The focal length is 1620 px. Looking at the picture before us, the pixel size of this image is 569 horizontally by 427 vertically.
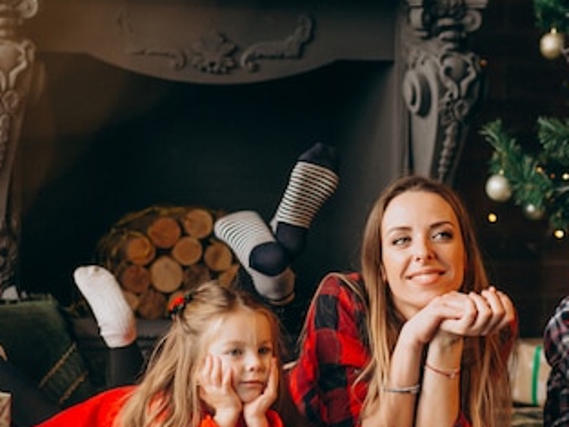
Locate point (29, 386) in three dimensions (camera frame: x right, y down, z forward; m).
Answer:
(-0.54, 0.37, 3.50)

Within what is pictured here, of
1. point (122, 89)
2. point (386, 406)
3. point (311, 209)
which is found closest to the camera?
point (386, 406)

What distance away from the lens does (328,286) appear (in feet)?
10.2

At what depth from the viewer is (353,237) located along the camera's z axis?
438 centimetres

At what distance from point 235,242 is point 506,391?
935mm

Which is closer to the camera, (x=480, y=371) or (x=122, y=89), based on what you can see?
(x=480, y=371)

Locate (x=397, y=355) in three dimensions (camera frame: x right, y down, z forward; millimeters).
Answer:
(200, 251, 2862)

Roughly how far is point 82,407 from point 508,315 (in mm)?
977

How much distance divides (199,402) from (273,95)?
170 cm

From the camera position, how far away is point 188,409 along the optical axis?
9.75 ft

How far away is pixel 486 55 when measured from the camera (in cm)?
478

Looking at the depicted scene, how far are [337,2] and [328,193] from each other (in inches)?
27.4

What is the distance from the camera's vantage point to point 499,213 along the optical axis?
4824mm

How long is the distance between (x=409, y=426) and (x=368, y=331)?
21cm

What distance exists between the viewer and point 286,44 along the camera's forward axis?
413 centimetres

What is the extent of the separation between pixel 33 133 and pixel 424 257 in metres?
1.69

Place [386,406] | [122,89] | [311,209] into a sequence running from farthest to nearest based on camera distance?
1. [122,89]
2. [311,209]
3. [386,406]

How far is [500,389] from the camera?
3.03 m

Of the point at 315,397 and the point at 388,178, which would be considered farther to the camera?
the point at 388,178

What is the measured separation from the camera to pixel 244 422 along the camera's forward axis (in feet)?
9.69

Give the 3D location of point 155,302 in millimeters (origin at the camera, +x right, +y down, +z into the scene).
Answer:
(-340, 235, 4305)

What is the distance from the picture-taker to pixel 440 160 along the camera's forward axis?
4136mm

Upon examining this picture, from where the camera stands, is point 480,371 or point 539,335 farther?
point 539,335
